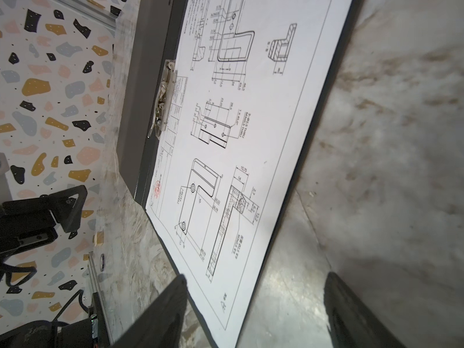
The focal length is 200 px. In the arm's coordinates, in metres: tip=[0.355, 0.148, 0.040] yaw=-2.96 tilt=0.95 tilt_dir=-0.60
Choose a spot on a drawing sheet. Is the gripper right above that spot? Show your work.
Drawing sheet: pixel (255, 50)
Where the gripper would land: (287, 269)
Offset right in the picture ≈ -0.021 m
Offset up in the picture ≈ 0.142 m
Picture right, in the arm's axes = (cos(yaw), sin(yaw)) = (cos(-2.96), sin(-2.96)) = (-0.984, -0.181)
Picture up, in the arm's axes = (-sin(yaw), cos(yaw)) = (0.181, -0.984)
Move = offset right × picture right + offset up × picture up = -0.021 × (-0.984, -0.181) + 0.142 × (0.181, -0.984) = (0.046, -0.136) m
New position = tip + move = (0.355, 0.148) + (0.046, -0.136) = (0.401, 0.012) m
Length of the move = √(0.046² + (-0.136)²) = 0.144 m
Lined up (within 0.02 m)? 0.144 ≥ 0.02, so no
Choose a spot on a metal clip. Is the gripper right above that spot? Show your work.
Metal clip: pixel (163, 102)
Where the gripper would land: (287, 269)
Offset right in the picture ≈ -0.188 m
Offset up in the picture ≈ 0.161 m
Picture right, in the arm's axes = (cos(yaw), sin(yaw)) = (cos(-2.96), sin(-2.96)) = (-0.984, -0.181)
Picture up, in the arm's axes = (-sin(yaw), cos(yaw)) = (0.181, -0.984)
Move = offset right × picture right + offset up × picture up = -0.188 × (-0.984, -0.181) + 0.161 × (0.181, -0.984) = (0.214, -0.124) m
New position = tip + move = (0.355, 0.148) + (0.214, -0.124) = (0.569, 0.024) m
Length of the move = √(0.214² + (-0.124)²) = 0.247 m
Lined up (within 0.02 m)? 0.247 ≥ 0.02, so no
